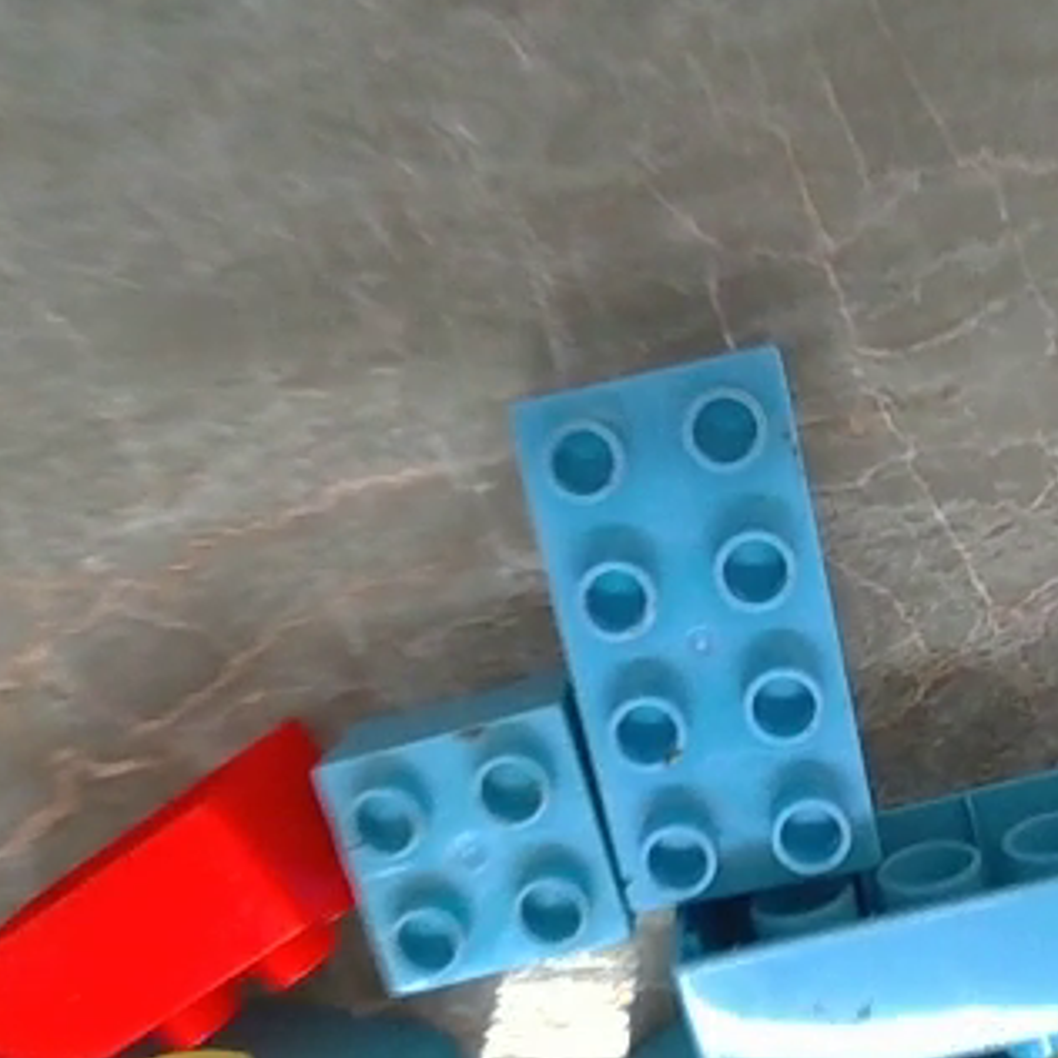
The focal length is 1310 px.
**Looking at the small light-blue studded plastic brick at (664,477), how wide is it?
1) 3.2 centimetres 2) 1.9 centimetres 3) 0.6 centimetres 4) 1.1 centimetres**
1

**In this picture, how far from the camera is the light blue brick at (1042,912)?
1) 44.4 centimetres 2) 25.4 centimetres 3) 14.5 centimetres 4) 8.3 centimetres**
3

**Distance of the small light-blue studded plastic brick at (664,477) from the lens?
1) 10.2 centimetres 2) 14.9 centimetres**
2

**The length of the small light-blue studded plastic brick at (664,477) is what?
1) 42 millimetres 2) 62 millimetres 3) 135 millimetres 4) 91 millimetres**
2

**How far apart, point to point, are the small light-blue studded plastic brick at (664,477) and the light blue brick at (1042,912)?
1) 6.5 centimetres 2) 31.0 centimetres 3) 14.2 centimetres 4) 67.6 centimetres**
1

